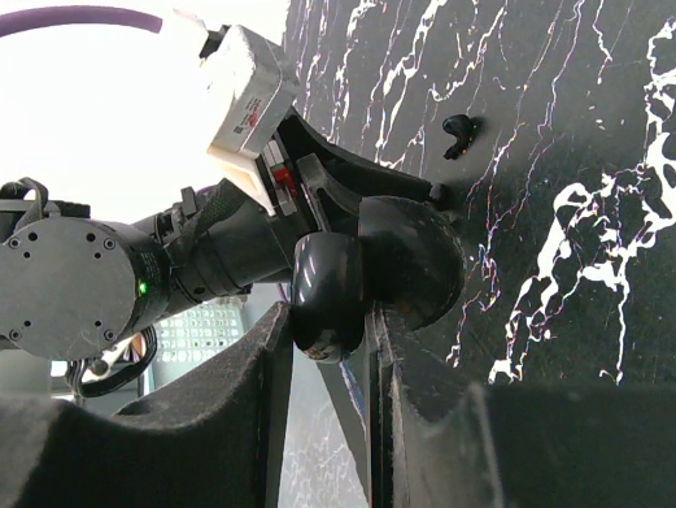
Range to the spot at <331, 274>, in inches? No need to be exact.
5 inches.
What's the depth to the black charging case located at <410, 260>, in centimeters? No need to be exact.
14 centimeters.
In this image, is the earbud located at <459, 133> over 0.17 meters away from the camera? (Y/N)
Y.
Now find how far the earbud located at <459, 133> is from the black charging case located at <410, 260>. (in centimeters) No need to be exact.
19 centimeters.
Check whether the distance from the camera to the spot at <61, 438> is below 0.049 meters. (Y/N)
Y.
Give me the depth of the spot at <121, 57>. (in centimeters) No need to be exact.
69 centimeters.
